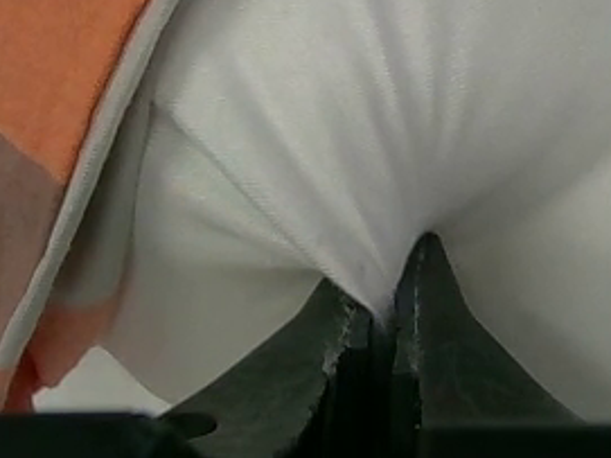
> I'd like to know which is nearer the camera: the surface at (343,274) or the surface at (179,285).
the surface at (343,274)
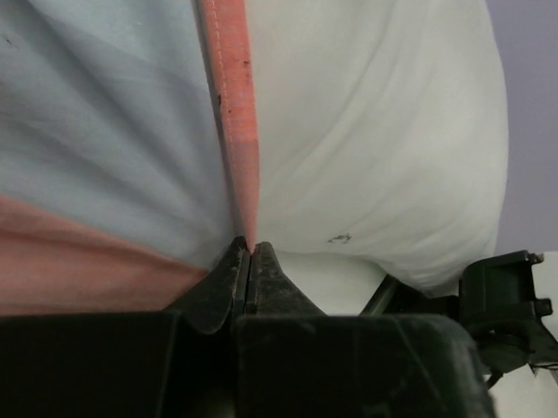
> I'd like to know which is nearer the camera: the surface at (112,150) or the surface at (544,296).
the surface at (112,150)
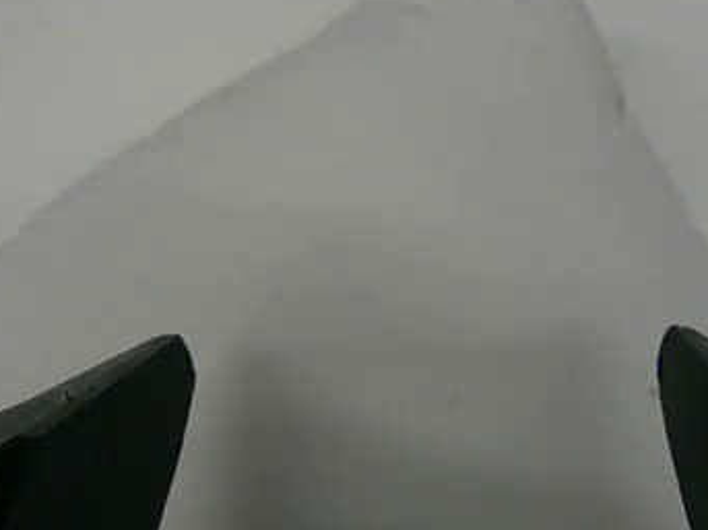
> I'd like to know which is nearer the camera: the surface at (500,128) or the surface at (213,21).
the surface at (500,128)
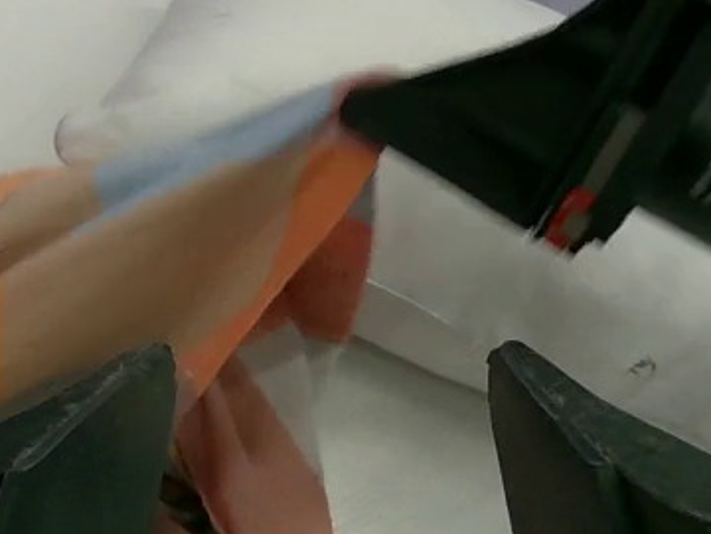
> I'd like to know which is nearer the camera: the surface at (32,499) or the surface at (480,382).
the surface at (32,499)
